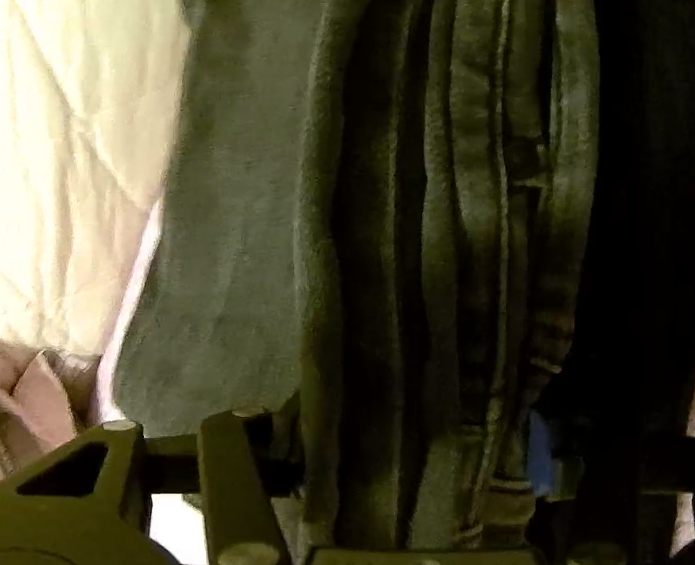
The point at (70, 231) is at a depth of 52.4 cm.
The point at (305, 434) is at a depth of 10.5 cm.
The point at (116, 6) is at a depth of 39.6 cm.
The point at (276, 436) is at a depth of 10.6 cm.
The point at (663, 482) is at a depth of 8.3 cm.
